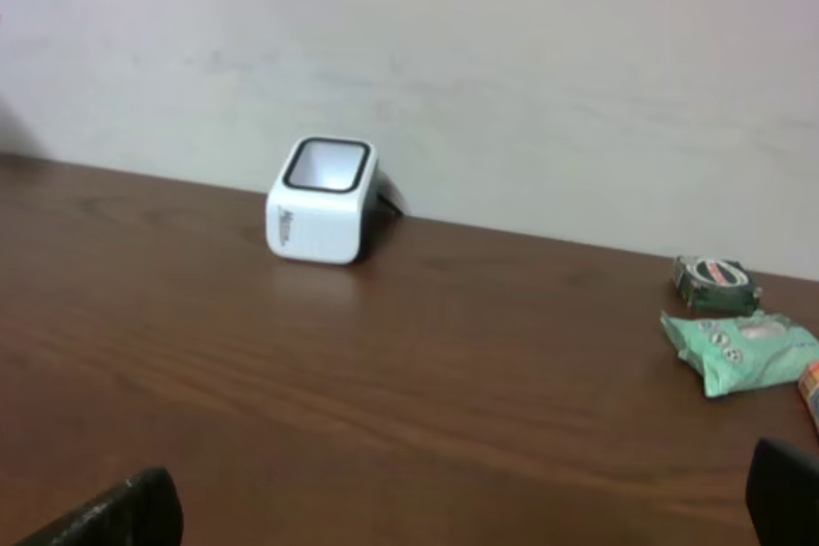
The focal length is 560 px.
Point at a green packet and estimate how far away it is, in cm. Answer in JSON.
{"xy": [752, 352], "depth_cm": 39.3}
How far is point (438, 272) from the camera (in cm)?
52.9
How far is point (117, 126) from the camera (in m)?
0.668
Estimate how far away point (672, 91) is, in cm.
52.2
